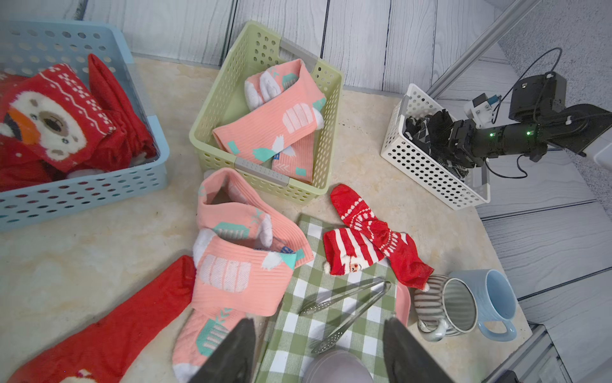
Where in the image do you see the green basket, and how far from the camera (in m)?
[212,132], 0.352 m

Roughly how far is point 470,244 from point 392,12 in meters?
0.568

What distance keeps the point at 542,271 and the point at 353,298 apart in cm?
59.4

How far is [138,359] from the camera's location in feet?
0.826

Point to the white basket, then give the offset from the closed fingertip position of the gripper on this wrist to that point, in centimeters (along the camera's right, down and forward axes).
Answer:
(430, 173), offset (28.6, -11.7, 42.8)

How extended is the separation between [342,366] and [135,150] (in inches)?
15.61

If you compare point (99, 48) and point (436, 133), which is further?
point (436, 133)

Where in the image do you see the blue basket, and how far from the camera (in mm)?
(83, 195), 247 mm

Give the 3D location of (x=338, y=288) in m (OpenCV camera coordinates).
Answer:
(0.045, 0.139, 0.372)

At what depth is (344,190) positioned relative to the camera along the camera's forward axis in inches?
17.19

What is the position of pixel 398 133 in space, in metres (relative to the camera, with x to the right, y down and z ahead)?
(0.194, -0.147, 0.487)

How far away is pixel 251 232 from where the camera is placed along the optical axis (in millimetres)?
315

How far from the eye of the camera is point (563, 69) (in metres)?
0.510

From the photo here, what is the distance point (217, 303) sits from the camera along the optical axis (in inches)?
10.98

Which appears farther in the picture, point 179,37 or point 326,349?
point 179,37

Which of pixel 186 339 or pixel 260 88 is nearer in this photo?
pixel 186 339

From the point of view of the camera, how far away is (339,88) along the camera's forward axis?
442 millimetres

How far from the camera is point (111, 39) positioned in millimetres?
298

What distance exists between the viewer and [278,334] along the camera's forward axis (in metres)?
0.300

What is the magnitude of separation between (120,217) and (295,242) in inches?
9.52
